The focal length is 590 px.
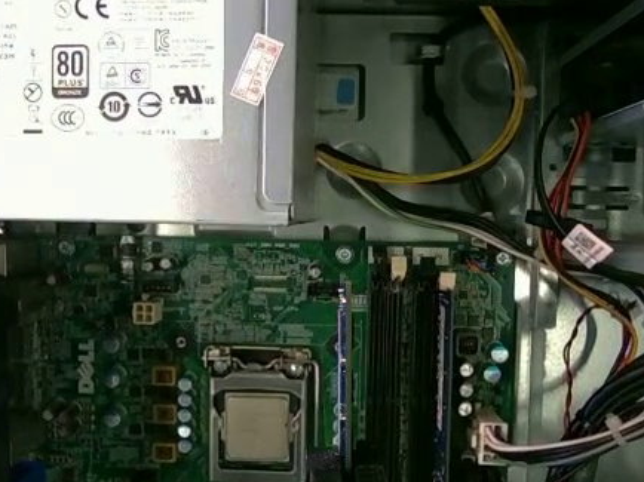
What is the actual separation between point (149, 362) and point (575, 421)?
0.186m

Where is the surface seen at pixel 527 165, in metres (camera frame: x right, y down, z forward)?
(0.096, -0.036, 0.278)

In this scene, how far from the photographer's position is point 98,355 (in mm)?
278

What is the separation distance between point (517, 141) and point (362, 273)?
95 millimetres

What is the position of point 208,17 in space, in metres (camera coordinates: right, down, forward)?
(-0.025, -0.050, 0.130)

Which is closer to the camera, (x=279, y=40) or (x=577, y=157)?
(x=279, y=40)

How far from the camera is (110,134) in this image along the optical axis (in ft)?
0.434

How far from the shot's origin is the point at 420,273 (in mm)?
265

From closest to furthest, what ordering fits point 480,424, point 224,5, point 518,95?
point 224,5 → point 518,95 → point 480,424

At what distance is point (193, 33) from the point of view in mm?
131

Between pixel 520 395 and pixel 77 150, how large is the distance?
228 millimetres

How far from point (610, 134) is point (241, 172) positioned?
175 millimetres

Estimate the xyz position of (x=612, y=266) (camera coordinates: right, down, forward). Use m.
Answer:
(0.097, 0.008, 0.198)

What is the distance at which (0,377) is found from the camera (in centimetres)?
22.7

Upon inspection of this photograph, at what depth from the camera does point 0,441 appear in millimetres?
229

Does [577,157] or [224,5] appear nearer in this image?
[224,5]

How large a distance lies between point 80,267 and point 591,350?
247mm

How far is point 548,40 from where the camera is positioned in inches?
10.68

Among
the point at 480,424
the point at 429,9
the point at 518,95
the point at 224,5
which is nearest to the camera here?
the point at 224,5

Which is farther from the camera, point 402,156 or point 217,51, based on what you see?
point 402,156

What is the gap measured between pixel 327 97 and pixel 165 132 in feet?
0.525

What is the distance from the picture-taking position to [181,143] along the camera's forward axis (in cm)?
13.2

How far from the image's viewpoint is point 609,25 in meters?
0.226
